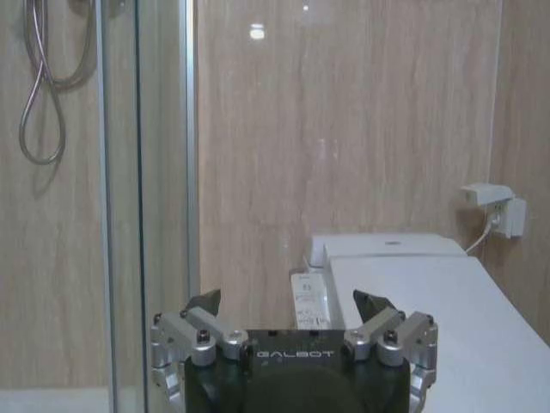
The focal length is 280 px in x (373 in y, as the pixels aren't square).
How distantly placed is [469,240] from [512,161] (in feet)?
0.813

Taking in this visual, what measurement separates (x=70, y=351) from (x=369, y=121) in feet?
4.012

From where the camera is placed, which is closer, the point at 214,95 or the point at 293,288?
the point at 293,288

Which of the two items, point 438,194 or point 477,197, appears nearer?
point 477,197

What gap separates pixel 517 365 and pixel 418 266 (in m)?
0.235

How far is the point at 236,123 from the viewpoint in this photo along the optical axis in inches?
38.89

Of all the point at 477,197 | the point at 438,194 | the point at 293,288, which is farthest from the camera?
the point at 438,194

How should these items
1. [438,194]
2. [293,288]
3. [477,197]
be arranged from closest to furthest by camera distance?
[293,288]
[477,197]
[438,194]

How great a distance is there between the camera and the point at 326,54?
987mm

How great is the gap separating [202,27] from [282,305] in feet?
2.592

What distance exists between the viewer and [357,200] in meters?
1.023

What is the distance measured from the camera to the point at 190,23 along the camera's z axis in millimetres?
924

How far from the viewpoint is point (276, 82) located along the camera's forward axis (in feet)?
3.235

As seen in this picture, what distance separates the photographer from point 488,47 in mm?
1001

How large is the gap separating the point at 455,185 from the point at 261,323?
2.685 ft

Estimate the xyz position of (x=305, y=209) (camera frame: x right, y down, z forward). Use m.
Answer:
(0.102, 0.001, 1.011)

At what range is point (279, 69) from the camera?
98.5 cm

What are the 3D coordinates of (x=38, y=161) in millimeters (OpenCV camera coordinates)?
(-814, -121, 950)

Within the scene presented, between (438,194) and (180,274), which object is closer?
(180,274)

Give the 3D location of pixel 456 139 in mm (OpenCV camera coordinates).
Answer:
(667, -192, 1028)

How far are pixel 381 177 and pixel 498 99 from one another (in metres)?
0.474

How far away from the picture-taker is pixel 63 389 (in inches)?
38.27

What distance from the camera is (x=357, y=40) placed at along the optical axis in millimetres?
987
